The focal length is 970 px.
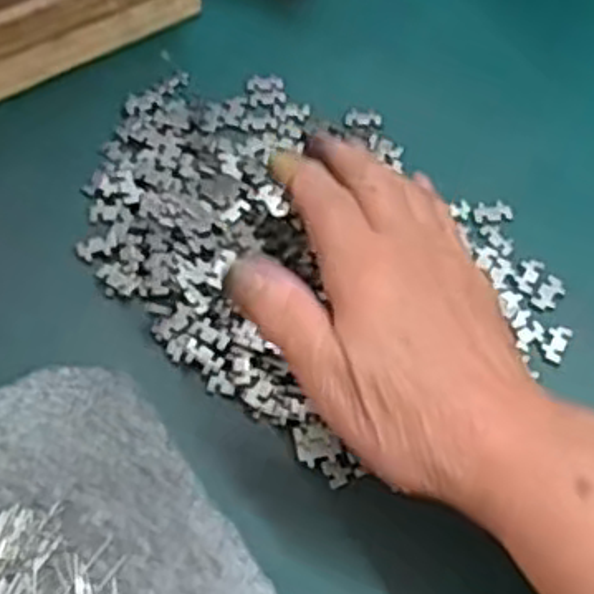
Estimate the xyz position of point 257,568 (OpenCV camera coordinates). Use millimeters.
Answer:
(-14, 100, 358)

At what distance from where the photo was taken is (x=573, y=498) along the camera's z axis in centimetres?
29.0

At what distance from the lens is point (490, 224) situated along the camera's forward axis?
1.448 feet

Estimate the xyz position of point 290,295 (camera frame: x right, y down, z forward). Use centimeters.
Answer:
(-0.2, 0.0, 33.7)

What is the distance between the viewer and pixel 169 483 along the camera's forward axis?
377mm

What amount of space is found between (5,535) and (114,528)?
40mm

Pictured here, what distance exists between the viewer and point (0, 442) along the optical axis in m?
0.388

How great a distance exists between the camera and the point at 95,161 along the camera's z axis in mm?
461

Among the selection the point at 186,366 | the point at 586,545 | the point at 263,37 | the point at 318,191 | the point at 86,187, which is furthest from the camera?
the point at 263,37

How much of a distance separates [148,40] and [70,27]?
0.052m

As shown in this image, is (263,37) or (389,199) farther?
(263,37)

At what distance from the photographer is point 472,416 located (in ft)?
1.018

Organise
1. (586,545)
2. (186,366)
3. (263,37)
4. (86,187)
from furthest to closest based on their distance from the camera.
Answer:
(263,37) → (86,187) → (186,366) → (586,545)

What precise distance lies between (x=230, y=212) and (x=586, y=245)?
16.1 cm

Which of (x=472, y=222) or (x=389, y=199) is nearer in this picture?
(x=389, y=199)

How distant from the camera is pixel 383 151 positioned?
46.4cm

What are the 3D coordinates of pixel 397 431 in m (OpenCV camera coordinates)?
(0.033, 0.044, 0.318)

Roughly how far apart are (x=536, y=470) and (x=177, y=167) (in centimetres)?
23.1

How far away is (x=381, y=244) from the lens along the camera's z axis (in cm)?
34.9

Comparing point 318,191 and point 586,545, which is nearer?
point 586,545

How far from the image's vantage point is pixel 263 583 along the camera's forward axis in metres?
0.355

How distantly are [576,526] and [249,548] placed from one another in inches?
5.07

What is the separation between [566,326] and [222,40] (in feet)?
0.755
